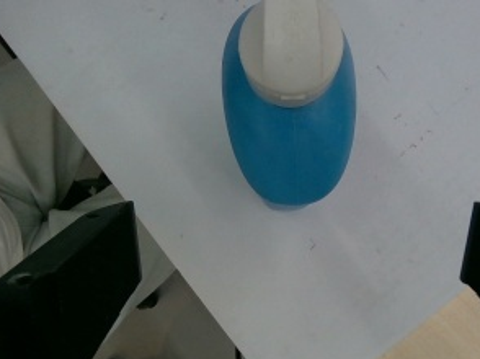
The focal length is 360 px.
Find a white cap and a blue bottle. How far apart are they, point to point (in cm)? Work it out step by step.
White cap: at (289, 36), depth ≈ 10.4 cm
Blue bottle: at (288, 67), depth ≈ 10.7 cm
Offset in the image plane ≈ 0.8 cm
Depth offset = 10.7 − 10.4 = 0.3 cm
Straight-line distance = √(offset in the image plane² + depth offset²) = √(0.8² + 0.3²) = 0.9 cm
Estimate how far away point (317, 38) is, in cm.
10.4
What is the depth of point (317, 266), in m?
0.291
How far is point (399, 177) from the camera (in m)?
0.293
